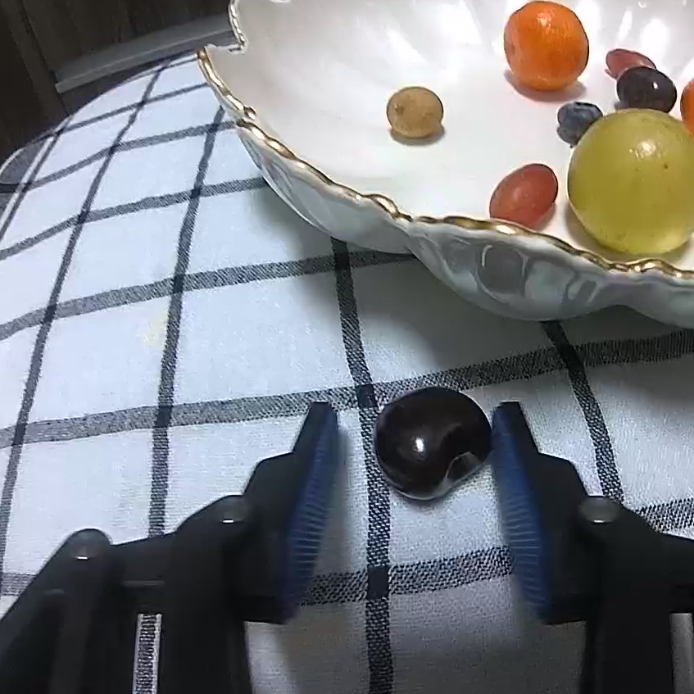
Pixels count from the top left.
**Suppose a detector swapped the horizontal pixel positions of the dark grape at pixel (x=646, y=89) and the red grape at pixel (x=524, y=193), with x growing rightward. Would the x-value it gives the red grape at pixel (x=524, y=193) be too large or too small?**
Too large.

**Taking min over x of the image's centre point and the big green grape at pixel (x=637, y=182), which would be picked, the object or the centre?**
The centre.

**Would a coin placed midway between the dark cherry at pixel (x=433, y=442) and the big green grape at pixel (x=637, y=182) be on the left of the big green grape at pixel (x=637, y=182) in the photo?**
Yes.

**Were the photo printed and hung upside down on a wall, which of the dark cherry at pixel (x=433, y=442) or the big green grape at pixel (x=637, y=182) would be seen nearer the floor?**
The big green grape.

**If the arm reached for the image centre instead of the checked cloth at pixel (x=108, y=353), which way would it be off from the checked cloth at pixel (x=108, y=353), right or left?**
Right.

**After mirroring the image horizontally, which of the two has the larger x coordinate, the red grape at pixel (x=524, y=193) or the small tan fruit at pixel (x=415, y=111)?**
The small tan fruit.

